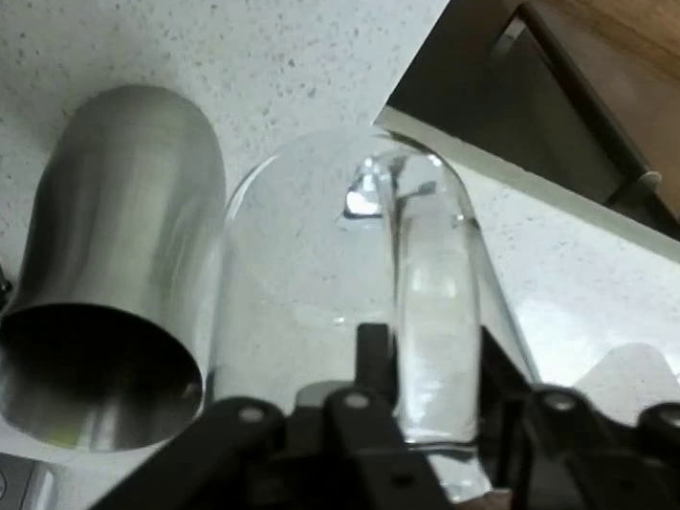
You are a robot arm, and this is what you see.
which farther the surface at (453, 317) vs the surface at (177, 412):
the surface at (177, 412)
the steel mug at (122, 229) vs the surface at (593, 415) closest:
the surface at (593, 415)
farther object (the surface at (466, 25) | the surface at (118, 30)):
the surface at (466, 25)
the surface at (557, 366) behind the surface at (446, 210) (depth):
31.4 centimeters
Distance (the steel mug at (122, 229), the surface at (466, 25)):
68.6 centimeters
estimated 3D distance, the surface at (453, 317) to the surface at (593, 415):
4.2 centimeters
